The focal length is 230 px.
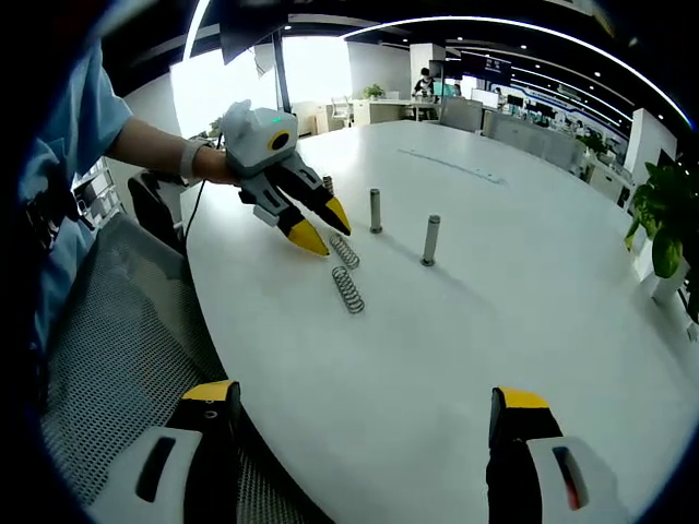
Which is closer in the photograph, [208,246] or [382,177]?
[208,246]

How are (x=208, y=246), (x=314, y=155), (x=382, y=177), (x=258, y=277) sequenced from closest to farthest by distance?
(x=258, y=277) → (x=208, y=246) → (x=382, y=177) → (x=314, y=155)

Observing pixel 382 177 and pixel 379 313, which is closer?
pixel 379 313

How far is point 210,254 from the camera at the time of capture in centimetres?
29.7

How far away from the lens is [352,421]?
0.478 ft

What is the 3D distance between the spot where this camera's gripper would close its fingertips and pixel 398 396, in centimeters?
4.9

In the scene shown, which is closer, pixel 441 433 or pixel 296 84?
pixel 441 433

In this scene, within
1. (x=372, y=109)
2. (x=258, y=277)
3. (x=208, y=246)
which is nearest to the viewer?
(x=258, y=277)

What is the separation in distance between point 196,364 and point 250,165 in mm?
221

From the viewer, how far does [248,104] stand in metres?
0.167

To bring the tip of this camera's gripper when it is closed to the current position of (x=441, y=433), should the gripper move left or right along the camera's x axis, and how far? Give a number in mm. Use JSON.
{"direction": "right", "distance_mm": 55}

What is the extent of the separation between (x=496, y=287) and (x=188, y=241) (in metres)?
0.481

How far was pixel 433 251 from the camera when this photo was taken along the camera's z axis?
238 mm

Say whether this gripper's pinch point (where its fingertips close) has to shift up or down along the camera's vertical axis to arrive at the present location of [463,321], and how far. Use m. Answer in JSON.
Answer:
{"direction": "up", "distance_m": 0.021}

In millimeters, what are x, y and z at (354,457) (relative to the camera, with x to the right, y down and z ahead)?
(-4, 126, 126)

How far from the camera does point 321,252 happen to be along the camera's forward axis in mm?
262

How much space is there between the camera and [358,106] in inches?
122.49

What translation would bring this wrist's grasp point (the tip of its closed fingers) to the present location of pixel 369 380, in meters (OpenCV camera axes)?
(0.004, 0.018, 0.043)

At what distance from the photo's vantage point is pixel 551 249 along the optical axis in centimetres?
26.1

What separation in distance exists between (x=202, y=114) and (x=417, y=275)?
14.780 ft

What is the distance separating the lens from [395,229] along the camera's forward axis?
11.88 inches

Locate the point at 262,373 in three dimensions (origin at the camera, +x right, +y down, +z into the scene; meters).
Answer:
(-0.083, 0.082, 0.174)

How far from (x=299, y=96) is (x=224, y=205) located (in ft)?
15.008

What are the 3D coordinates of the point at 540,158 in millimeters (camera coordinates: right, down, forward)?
(759, -503, 654)

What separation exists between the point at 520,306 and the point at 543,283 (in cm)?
6.3

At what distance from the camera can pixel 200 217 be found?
39.5 centimetres

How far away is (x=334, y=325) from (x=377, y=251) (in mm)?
110
